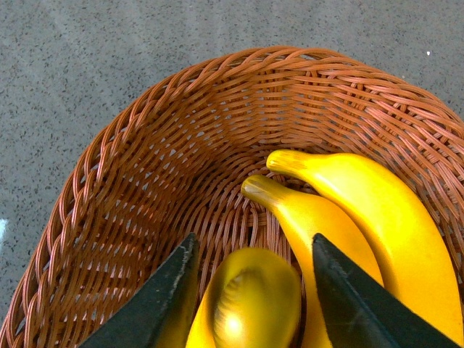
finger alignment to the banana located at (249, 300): 0.002 m left and 0.012 m down
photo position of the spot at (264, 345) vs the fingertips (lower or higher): lower
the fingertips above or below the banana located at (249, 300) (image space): above
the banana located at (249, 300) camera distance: 0.093 m
